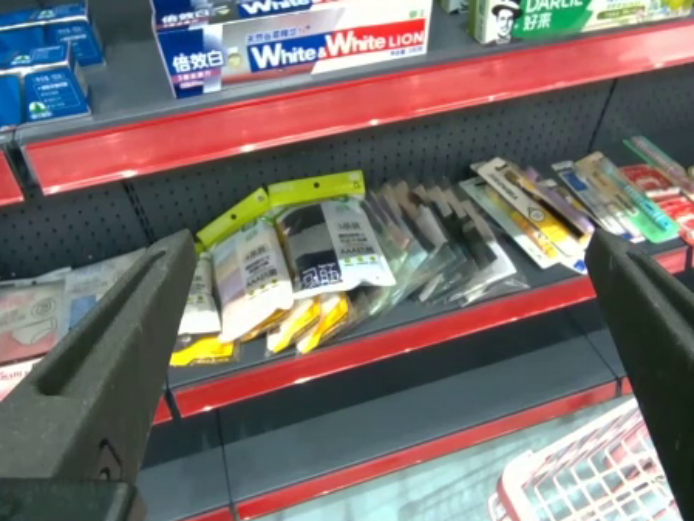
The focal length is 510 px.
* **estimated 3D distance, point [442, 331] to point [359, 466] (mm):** 394
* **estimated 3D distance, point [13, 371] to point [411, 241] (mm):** 589
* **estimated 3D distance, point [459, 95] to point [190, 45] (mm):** 233
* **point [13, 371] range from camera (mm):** 692
